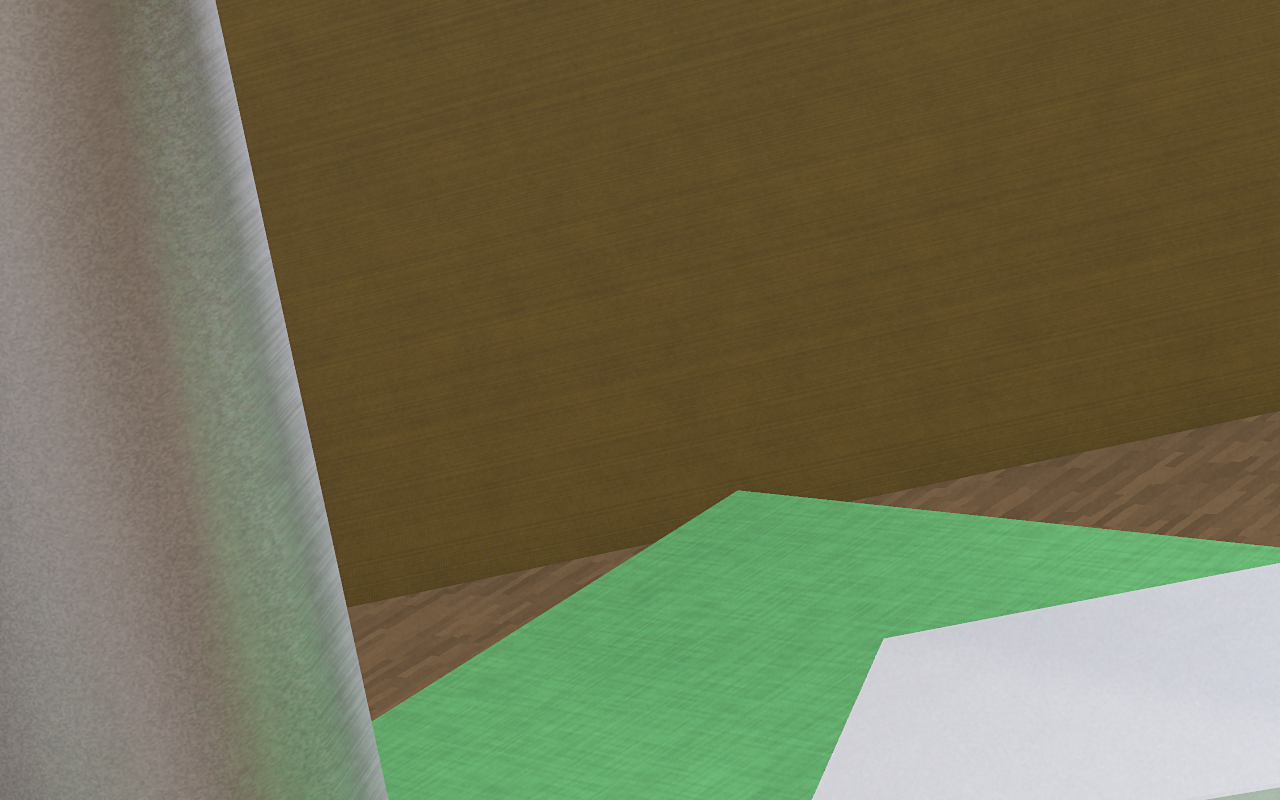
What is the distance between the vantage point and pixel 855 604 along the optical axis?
1.306 m

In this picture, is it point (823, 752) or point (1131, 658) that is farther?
point (823, 752)

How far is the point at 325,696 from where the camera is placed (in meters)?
0.504

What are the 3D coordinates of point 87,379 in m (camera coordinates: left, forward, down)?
(0.075, 0.467, -0.003)

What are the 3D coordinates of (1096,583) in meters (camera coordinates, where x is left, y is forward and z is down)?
(-0.166, 1.250, 0.067)

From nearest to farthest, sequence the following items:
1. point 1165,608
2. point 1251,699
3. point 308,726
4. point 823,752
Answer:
point 308,726, point 1251,699, point 1165,608, point 823,752

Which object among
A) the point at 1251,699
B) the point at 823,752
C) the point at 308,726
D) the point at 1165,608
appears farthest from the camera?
the point at 823,752

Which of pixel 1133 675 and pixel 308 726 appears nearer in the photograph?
pixel 308 726

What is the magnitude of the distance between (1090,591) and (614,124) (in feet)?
8.512

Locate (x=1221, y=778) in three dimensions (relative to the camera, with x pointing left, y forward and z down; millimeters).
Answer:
(-146, 865, 95)

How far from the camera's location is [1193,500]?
3.584m

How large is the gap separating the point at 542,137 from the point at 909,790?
294.8cm

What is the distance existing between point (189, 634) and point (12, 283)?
0.057 meters

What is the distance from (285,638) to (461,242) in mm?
3424

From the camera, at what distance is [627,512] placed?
157.05 inches

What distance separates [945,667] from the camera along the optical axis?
98.4 cm

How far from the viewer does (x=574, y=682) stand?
1326 millimetres

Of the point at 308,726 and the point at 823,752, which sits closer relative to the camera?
the point at 308,726

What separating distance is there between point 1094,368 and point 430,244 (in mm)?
764

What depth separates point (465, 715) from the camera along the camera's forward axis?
1.331 m

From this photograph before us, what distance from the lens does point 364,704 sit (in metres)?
0.518

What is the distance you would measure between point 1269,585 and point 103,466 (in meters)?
0.553

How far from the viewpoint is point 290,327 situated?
400.8cm
